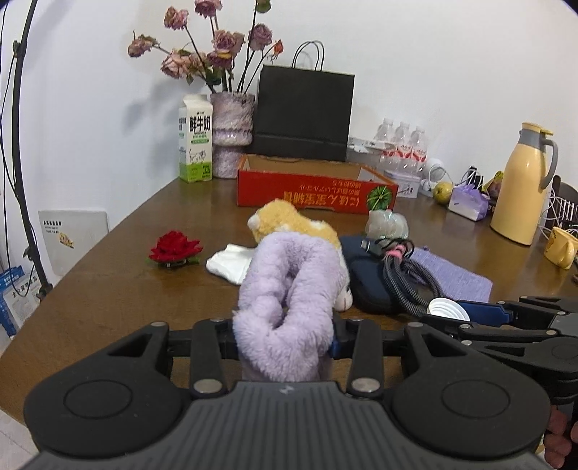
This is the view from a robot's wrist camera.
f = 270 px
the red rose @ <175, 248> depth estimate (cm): 28.6
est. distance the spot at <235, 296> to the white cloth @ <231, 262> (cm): 4.9
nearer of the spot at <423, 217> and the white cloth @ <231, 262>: white cloth @ <231, 262>
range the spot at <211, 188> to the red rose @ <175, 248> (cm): 37.3
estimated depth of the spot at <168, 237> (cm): 29.4
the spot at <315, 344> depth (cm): 9.7
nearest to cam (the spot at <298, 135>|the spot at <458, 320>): spot at <458, 320>
